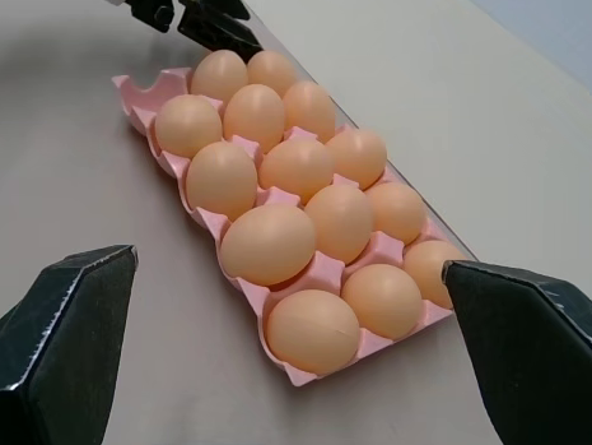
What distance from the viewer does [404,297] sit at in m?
0.249

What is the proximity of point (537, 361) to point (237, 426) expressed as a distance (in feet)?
0.572

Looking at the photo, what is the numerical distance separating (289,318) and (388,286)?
55 mm

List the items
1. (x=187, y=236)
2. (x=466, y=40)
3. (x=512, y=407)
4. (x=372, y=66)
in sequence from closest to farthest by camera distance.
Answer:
1. (x=512, y=407)
2. (x=187, y=236)
3. (x=372, y=66)
4. (x=466, y=40)

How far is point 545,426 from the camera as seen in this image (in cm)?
7.2

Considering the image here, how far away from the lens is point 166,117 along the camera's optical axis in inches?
11.17

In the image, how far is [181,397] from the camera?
22.2cm

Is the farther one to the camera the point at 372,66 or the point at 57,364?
the point at 372,66

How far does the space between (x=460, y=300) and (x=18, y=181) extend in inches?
10.39

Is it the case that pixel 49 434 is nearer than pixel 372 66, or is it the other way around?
pixel 49 434

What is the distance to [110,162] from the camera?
312mm

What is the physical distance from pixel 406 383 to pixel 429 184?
0.181m

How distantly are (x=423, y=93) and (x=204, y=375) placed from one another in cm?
37.2

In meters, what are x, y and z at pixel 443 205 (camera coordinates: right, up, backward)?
(0.109, 0.012, -0.384)

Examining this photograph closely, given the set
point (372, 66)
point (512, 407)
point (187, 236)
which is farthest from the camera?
point (372, 66)

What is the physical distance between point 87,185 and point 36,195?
30mm

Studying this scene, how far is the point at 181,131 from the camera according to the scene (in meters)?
0.279

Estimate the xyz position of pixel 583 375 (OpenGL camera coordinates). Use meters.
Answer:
(0.036, -0.019, -0.066)

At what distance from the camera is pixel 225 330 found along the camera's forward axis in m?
0.255

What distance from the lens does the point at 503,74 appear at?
0.593 meters

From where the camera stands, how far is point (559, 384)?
0.228 ft

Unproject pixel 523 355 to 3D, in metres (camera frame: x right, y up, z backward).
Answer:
(0.034, -0.020, -0.077)

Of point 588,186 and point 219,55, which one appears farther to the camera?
point 588,186
